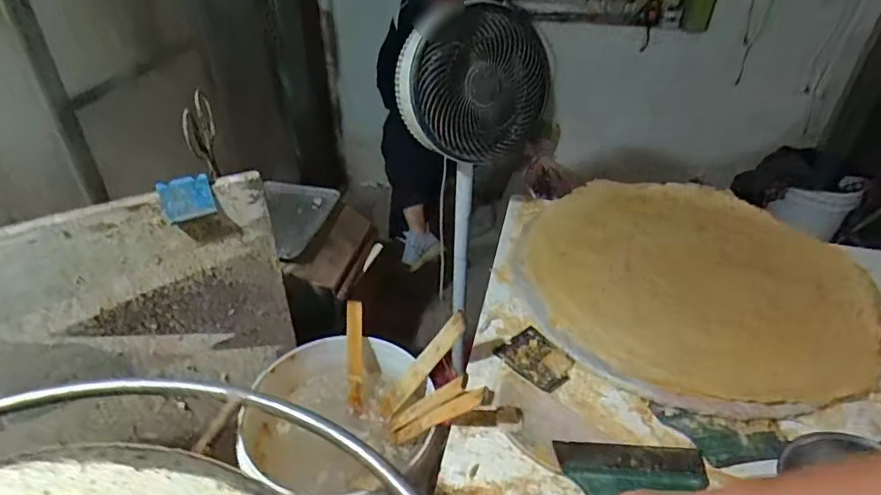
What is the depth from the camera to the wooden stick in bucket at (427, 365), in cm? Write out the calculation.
Edges: (463, 318), (383, 413)
True size across the line of sight: about 19.5 cm
Size in the image = sqrt((463 - 383)^2 + (413 - 318)^2) = 124 px
Focal length: about 530 px
Distance = focal length * true size / size in the image = 530 * 19.5 / 124 = 83.3 cm
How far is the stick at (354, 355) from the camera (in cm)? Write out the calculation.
Edges: (354, 300), (357, 410)
True size across the line of sight: about 18.1 cm
Size in the image = sqrt((357 - 354)^2 + (410 - 300)^2) = 110 px
Distance = focal length * true size / size in the image = 530 * 18.1 / 110 = 87.2 cm
